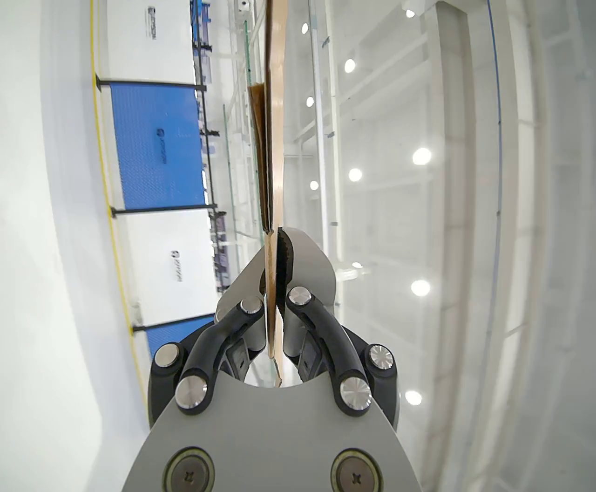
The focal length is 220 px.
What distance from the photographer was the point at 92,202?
2039 millimetres

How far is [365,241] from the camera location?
4111 mm

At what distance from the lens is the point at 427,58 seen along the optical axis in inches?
111.71

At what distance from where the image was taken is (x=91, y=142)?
2099 millimetres

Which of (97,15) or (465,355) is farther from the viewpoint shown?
(465,355)

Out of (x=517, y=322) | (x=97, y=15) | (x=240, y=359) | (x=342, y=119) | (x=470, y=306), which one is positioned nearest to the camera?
(x=240, y=359)

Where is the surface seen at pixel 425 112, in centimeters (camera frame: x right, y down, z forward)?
(206.6, -187.2, 302.5)

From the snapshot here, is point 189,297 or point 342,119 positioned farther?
point 342,119

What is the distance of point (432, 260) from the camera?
334.4cm

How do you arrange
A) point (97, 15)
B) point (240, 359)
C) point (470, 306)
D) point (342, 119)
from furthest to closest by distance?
point (342, 119) → point (470, 306) → point (97, 15) → point (240, 359)

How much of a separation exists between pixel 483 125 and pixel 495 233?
1.423 metres

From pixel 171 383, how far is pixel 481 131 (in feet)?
13.305

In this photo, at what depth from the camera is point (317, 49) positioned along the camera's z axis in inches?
148.53

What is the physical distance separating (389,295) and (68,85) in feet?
15.779

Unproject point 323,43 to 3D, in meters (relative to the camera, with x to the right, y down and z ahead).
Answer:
(0.744, -3.522, 3.745)

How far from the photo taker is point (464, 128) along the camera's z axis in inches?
113.43

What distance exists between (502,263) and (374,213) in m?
1.917

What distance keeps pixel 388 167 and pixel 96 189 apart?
3920 mm

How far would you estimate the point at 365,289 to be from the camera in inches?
165.42

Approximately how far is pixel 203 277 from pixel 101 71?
8.155ft

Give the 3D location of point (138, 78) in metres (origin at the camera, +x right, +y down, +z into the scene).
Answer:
(-1.532, -1.771, 2.336)

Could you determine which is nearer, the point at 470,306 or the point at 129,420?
the point at 129,420

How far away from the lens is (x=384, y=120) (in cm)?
357.6
